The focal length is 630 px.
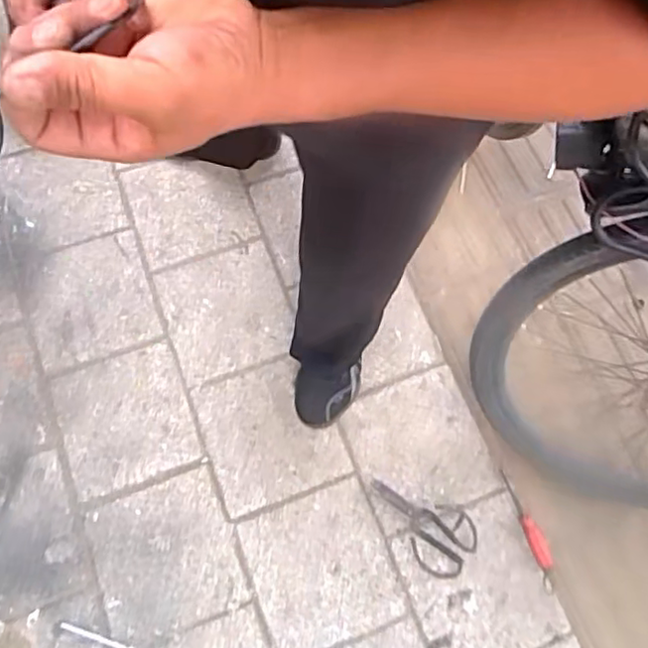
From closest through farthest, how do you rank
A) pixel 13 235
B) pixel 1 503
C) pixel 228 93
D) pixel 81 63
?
pixel 81 63
pixel 228 93
pixel 1 503
pixel 13 235

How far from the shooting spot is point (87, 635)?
107.3 centimetres

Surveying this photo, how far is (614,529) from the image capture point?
1.208 meters

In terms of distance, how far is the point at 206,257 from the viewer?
50.33 inches

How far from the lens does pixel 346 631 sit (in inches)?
44.19

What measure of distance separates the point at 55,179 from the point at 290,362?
0.642 metres

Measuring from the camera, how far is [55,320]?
121.1 cm

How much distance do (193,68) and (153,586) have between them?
102.7cm

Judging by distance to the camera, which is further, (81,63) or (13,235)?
(13,235)

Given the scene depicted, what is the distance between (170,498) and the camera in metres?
1.146

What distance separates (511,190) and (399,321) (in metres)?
0.391

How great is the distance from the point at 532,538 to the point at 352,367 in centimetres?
43.3

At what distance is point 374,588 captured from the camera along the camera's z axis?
1.148 metres

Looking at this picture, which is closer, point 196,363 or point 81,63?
point 81,63

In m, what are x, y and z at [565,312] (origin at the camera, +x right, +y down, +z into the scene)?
(0.494, -0.029, 1.334)

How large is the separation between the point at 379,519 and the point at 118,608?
1.547 ft

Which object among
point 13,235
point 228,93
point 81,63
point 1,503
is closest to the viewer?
point 81,63

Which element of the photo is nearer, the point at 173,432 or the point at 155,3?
the point at 155,3

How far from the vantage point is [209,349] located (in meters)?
1.226

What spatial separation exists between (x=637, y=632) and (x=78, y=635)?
940 millimetres

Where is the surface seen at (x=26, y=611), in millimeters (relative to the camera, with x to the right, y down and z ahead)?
(-500, 477, 1076)

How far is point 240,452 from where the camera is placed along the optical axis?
3.888ft

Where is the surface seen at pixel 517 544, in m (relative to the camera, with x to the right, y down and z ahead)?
(0.339, 0.384, 1.183)
